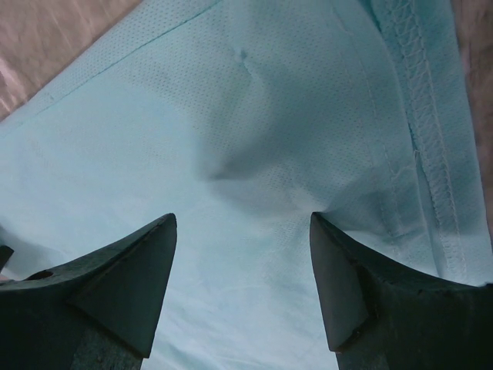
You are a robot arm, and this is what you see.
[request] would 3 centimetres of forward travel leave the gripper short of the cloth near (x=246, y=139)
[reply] no
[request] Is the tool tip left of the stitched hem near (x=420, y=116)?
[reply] yes
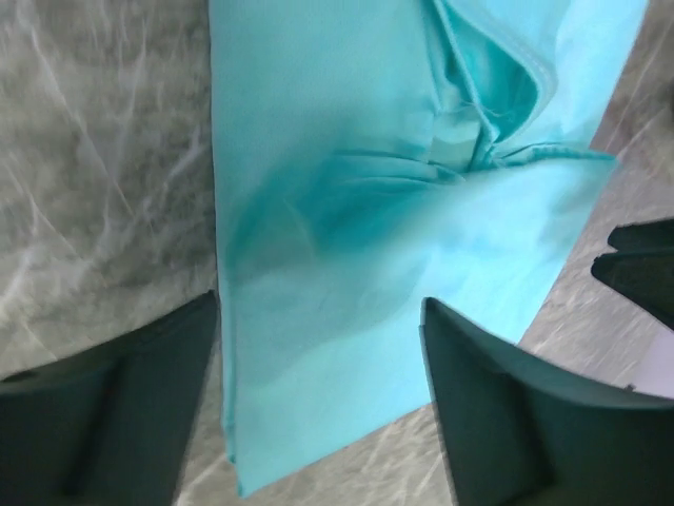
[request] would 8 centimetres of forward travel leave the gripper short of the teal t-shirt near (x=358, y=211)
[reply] no
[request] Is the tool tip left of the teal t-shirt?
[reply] yes
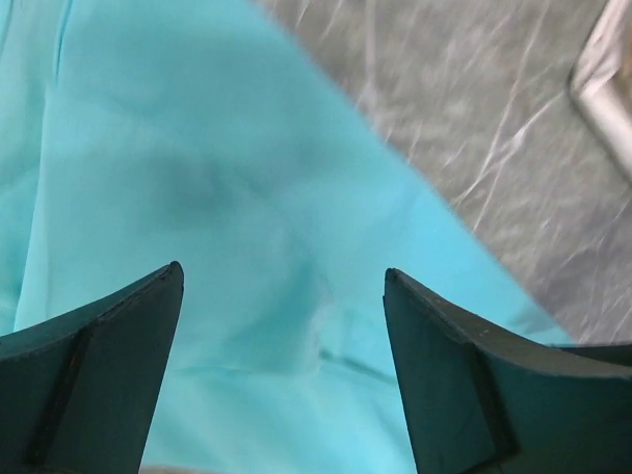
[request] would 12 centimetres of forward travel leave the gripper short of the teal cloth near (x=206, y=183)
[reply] no
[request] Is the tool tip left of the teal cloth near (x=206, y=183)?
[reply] no
